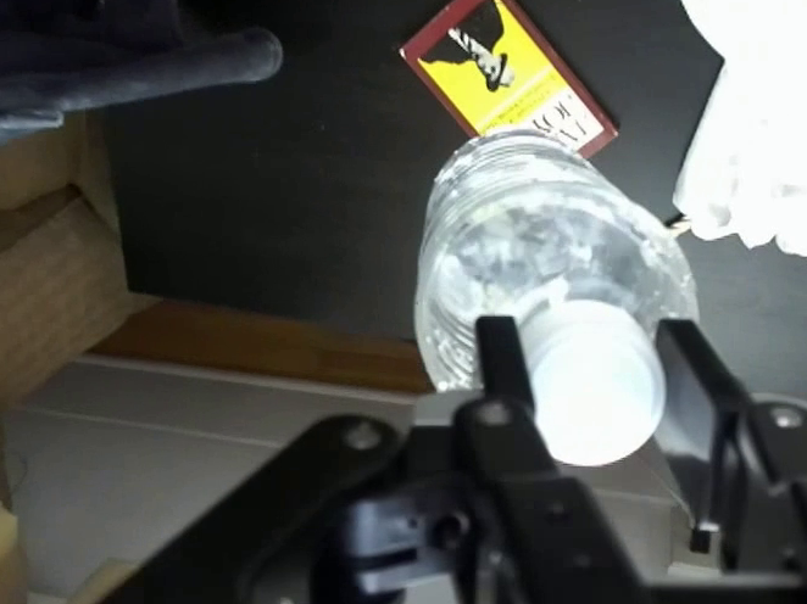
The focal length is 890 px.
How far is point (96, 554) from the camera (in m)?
1.20
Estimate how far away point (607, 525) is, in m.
0.10
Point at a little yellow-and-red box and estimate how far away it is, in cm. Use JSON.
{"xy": [508, 59], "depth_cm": 78.4}
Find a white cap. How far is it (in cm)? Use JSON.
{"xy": [596, 396], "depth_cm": 16.5}
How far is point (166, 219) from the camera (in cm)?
97.0
